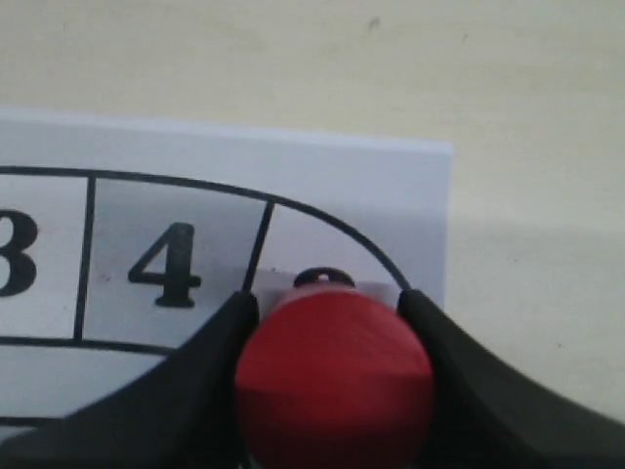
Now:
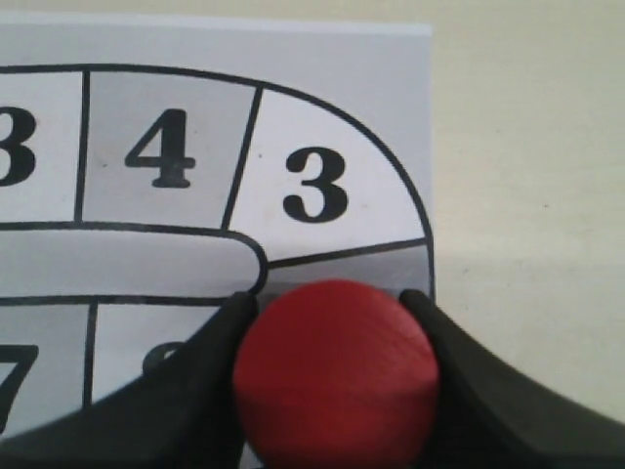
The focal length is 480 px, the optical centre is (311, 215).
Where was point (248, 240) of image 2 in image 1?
hidden
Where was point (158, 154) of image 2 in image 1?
[163, 271]
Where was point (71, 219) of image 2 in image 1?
[71, 336]
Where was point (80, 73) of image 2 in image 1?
[85, 179]
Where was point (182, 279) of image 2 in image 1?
hidden
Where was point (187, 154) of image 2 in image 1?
[192, 272]
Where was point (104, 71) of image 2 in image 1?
[111, 179]
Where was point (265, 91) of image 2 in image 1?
[276, 206]
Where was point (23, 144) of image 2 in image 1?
[24, 252]
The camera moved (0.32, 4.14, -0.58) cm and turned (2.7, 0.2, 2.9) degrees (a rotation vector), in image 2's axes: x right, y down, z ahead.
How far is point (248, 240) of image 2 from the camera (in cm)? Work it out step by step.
Match in image 1: hidden, so can't triangulate
Depth by eye ≈ 13.5 cm
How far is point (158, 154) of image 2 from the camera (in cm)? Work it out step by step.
Match in image 1: (163, 271)
Lens distortion: small
Without the rotation = (163, 271) rotated by (-2.7, -0.2, -2.9) degrees = (164, 302)
Shift in y = 302 − 154 = 148 px
Pixels from centre = 302 − 215 = 87 px
Depth = (focal length × move down − pixels from centre × move ahead) / shift = (480 × 4.14 − 87 × (-0.58)) / 148 = (1987.2 − (-50.46)) / 148 = 2037.66 / 148 = 13.8 cm
